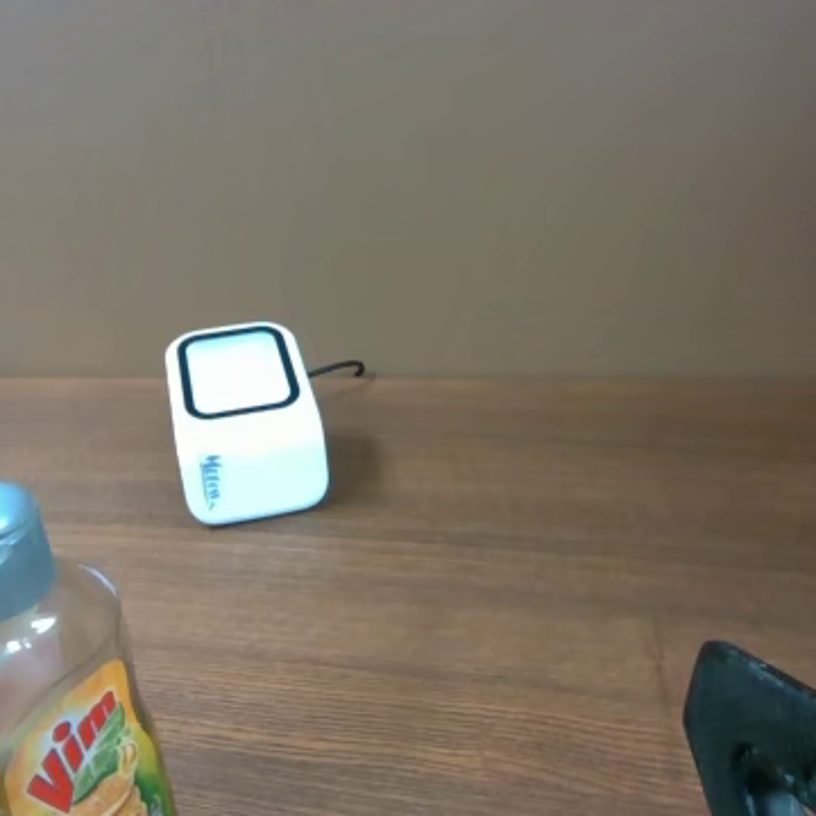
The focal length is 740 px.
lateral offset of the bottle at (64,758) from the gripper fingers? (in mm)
Left 70 mm

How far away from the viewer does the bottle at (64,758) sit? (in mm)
190 mm

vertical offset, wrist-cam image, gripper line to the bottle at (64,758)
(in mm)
Down 91 mm

